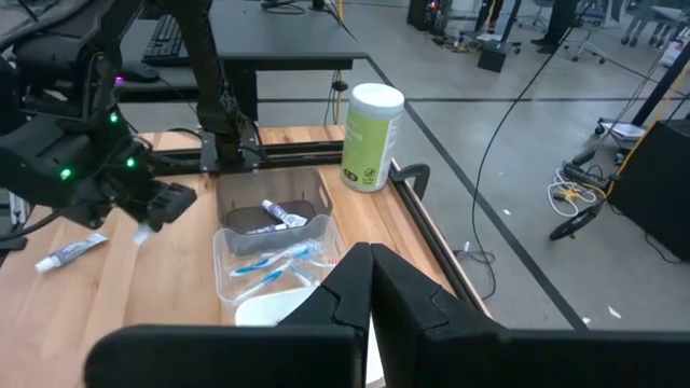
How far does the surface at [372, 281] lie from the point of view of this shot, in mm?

81 millimeters

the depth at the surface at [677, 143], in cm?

160.4 centimeters

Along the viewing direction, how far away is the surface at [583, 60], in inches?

146.4 inches

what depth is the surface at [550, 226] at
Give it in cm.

179.5 centimeters

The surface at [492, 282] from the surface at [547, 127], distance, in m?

1.660 meters

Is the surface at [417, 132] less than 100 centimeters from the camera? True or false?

False

